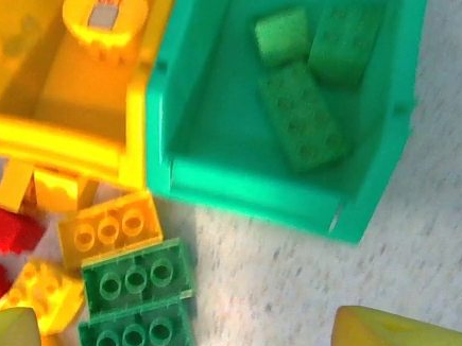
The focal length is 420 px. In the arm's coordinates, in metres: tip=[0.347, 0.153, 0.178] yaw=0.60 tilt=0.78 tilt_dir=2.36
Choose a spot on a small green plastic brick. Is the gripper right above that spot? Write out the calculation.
Small green plastic brick: at (312, 140)
Spot straight below the gripper: (234, 313)
Error right in the picture ≈ 0.052 m
Error up in the picture ≈ 0.098 m
Picture right, in the arm's axes = (cos(yaw), sin(yaw)) = (cos(0.60), sin(0.60)) = (0.825, 0.565)
Picture up, in the arm's axes = (-sin(yaw), cos(yaw)) = (-0.565, 0.825)
Move = error right · picture right + error up · picture up = 0.052 · (0.825, 0.565) + 0.098 · (-0.565, 0.825) = (-0.012, 0.110) m
Goal = tip + move = (0.347, 0.153) + (-0.012, 0.110) = (0.335, 0.263) m
Length of the move = √((-0.012)² + 0.110²) = 0.111 m
Lined up (within 0.02 m)? 0.111 ≥ 0.02, so no
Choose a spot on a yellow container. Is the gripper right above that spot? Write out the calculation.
Yellow container: at (51, 103)
Spot straight below the gripper: (234, 313)
Error right in the picture ≈ -0.126 m
Error up in the picture ≈ 0.145 m
Picture right, in the arm's axes = (cos(yaw), sin(yaw)) = (cos(0.60), sin(0.60)) = (0.825, 0.565)
Picture up, in the arm's axes = (-sin(yaw), cos(yaw)) = (-0.565, 0.825)
Move = error right · picture right + error up · picture up = -0.126 · (0.825, 0.565) + 0.145 · (-0.565, 0.825) = (-0.186, 0.048) m
Goal = tip + move = (0.347, 0.153) + (-0.186, 0.048) = (0.161, 0.201) m
Length of the move = √((-0.186)² + 0.048²) = 0.192 m
Lined up (within 0.02 m)? 0.192 ≥ 0.02, so no
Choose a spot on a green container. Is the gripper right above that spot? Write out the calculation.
Green container: at (206, 34)
Spot straight below the gripper: (234, 313)
Error right in the picture ≈ -0.007 m
Error up in the picture ≈ 0.162 m
Picture right, in the arm's axes = (cos(yaw), sin(yaw)) = (cos(0.60), sin(0.60)) = (0.825, 0.565)
Picture up, in the arm's axes = (-sin(yaw), cos(yaw)) = (-0.565, 0.825)
Move = error right · picture right + error up · picture up = -0.007 · (0.825, 0.565) + 0.162 · (-0.565, 0.825) = (-0.097, 0.130) m
Goal = tip + move = (0.347, 0.153) + (-0.097, 0.130) = (0.250, 0.283) m
Length of the move = √((-0.097)² + 0.130²) = 0.162 m
Lined up (within 0.02 m)? 0.162 ≥ 0.02, so no
